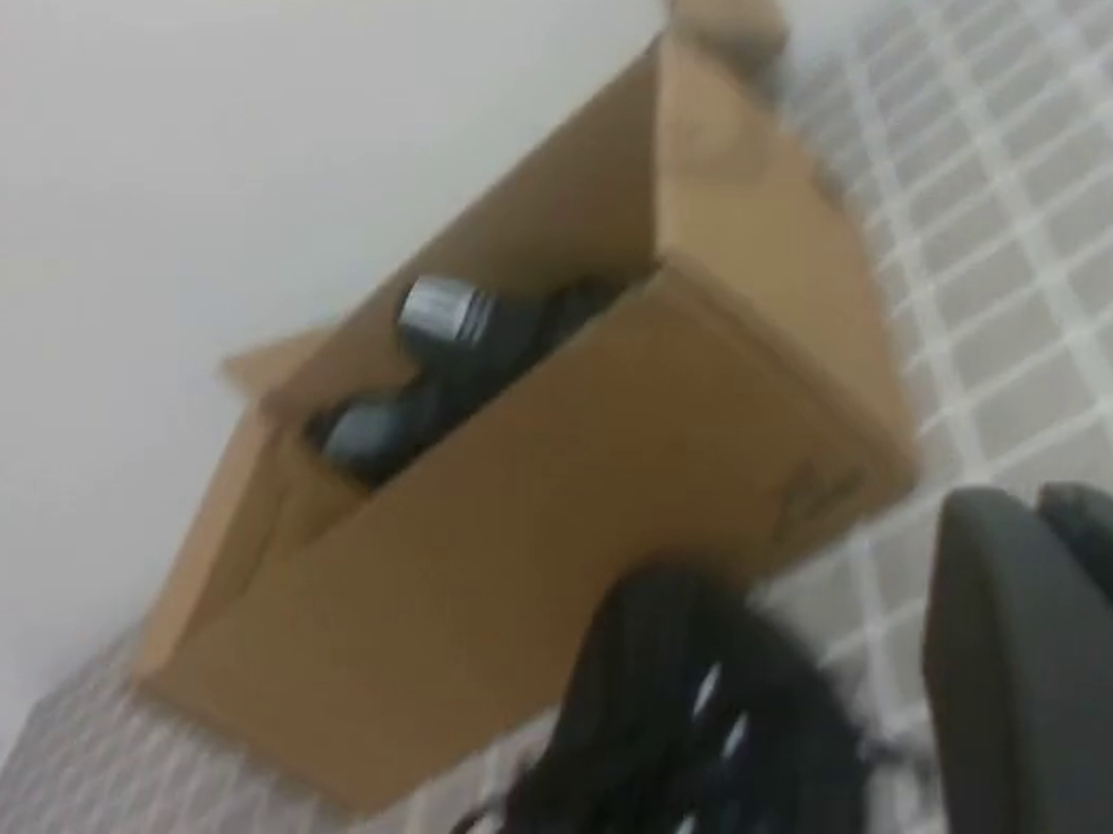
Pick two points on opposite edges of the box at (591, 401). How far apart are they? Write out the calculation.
Real size ≈ 35.8 cm
Edge pixels: (239, 744), (826, 174)
Apparent size = √((826 − 239)² + (744 − 174)²) = 818 px
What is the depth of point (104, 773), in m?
0.880
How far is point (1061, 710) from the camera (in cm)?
7.3
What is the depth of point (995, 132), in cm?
57.0
